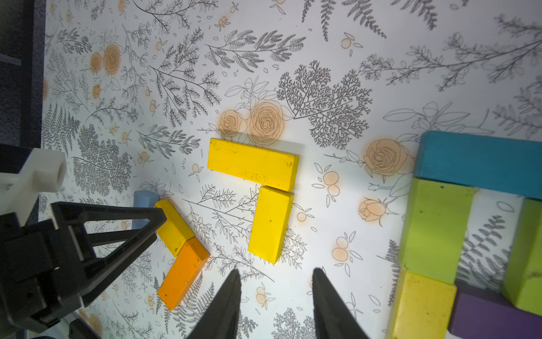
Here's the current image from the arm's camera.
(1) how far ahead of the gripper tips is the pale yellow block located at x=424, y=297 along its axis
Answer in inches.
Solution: 0.7 in
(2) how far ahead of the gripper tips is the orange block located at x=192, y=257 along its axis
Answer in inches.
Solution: 3.3 in
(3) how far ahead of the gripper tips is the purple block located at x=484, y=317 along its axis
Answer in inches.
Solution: 0.2 in
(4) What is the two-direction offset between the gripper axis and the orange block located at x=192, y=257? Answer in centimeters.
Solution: Left 9.0 cm, down 8.5 cm
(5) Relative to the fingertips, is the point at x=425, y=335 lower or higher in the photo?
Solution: Lower
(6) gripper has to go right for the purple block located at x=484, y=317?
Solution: Yes
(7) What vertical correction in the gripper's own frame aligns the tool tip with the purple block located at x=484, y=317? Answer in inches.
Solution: Down 1.6 in
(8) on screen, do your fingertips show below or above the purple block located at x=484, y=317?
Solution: Above
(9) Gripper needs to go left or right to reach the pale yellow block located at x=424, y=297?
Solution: Right
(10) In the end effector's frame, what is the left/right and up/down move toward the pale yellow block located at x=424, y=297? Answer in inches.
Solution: Right 4.0 in, down 1.6 in
